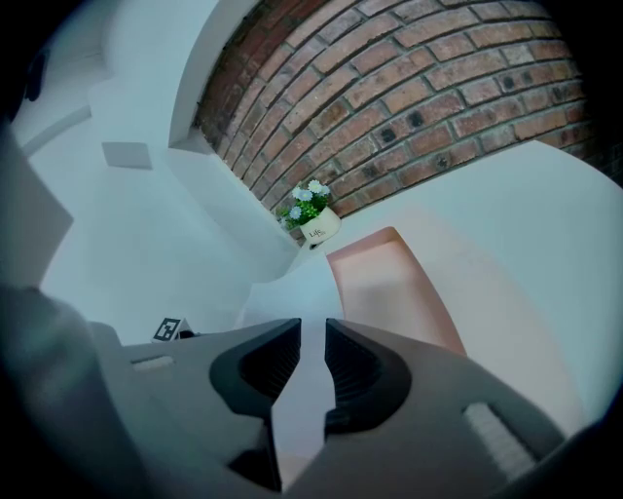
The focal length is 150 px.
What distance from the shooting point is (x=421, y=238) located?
0.141 metres

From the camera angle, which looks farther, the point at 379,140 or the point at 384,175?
the point at 384,175

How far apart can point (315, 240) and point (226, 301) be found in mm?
431

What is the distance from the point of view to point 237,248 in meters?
0.505

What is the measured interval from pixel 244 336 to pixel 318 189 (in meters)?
0.358

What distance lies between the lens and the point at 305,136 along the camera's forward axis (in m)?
0.354

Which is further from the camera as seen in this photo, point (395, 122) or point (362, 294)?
point (395, 122)

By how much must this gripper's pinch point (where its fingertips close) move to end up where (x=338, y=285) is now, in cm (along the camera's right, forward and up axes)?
(5.1, 15.8, -1.6)

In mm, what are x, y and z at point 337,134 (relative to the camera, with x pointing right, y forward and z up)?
(59, 322, 291)

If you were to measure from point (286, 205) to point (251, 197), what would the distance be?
6.52 inches

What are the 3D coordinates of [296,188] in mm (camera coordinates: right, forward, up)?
(-51, 408, 171)

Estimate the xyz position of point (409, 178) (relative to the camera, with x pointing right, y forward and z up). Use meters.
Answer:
(0.248, 0.325, 0.179)

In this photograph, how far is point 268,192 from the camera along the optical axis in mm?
535

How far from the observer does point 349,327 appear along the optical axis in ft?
0.288

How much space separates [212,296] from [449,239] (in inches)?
26.70

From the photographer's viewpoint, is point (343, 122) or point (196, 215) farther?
point (196, 215)

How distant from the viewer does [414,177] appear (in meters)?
0.317

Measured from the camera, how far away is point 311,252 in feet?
1.495

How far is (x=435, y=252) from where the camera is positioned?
0.382ft

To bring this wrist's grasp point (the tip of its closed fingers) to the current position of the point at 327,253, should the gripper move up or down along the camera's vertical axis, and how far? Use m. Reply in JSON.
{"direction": "up", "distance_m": 0.042}

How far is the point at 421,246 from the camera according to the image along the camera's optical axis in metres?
0.134

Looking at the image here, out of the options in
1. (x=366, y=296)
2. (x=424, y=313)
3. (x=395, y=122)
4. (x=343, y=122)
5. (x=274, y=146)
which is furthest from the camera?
(x=274, y=146)

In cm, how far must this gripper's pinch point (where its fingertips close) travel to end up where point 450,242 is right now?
14.9

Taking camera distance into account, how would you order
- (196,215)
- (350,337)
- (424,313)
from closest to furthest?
(350,337) → (424,313) → (196,215)

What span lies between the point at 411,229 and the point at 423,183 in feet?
0.866

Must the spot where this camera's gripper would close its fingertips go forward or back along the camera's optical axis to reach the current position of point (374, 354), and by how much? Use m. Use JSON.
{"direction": "back", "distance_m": 0.050}

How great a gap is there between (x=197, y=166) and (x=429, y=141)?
751 millimetres
